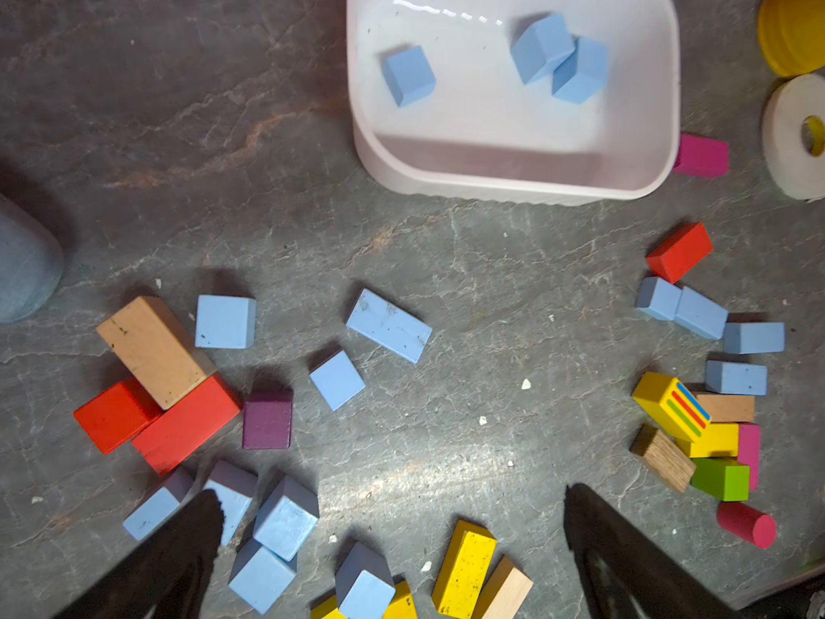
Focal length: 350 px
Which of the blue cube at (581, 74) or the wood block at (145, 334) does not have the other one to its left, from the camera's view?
the wood block
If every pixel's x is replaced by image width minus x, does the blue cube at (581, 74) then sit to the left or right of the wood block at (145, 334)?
left
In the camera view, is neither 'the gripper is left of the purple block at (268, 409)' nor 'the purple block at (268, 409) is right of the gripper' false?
no
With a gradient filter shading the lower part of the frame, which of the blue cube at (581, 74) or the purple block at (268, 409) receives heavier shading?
the purple block
